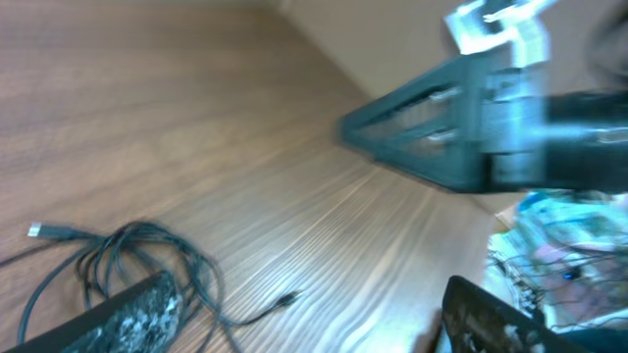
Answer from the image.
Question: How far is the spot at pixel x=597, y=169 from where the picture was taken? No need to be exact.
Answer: 16 centimeters

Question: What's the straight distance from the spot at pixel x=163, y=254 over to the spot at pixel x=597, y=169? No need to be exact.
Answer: 35 centimeters

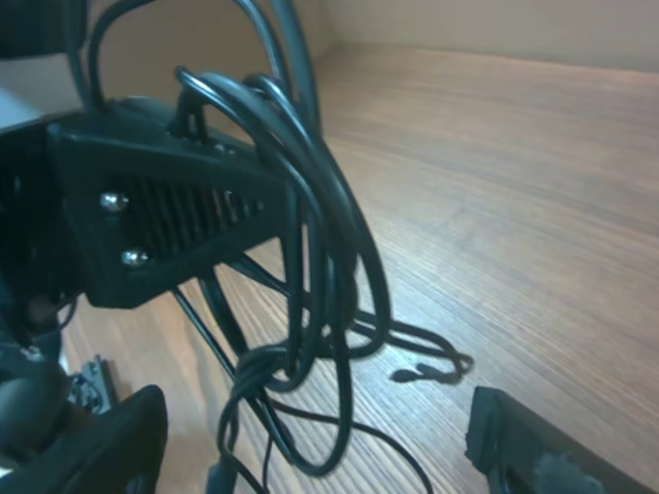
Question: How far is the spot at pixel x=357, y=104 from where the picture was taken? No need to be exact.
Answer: 79 centimeters

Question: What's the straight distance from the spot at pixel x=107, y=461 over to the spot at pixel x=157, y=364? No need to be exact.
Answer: 53 centimeters

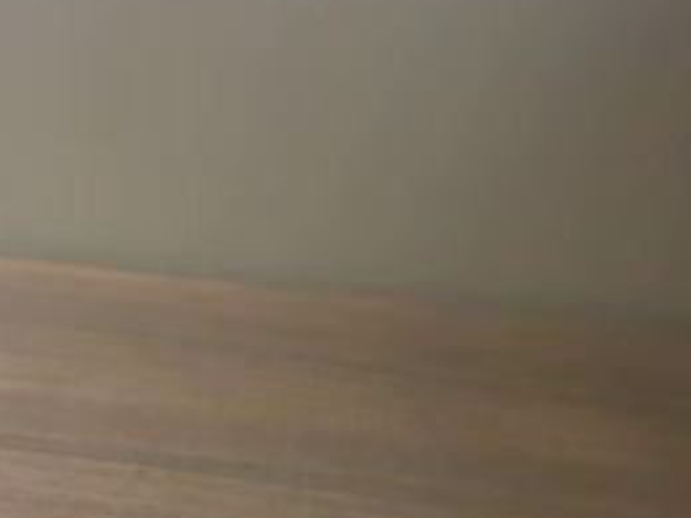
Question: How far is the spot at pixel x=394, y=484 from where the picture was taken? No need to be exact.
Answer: 43 centimeters

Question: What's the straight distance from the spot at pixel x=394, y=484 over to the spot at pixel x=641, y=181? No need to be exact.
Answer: 33 centimeters

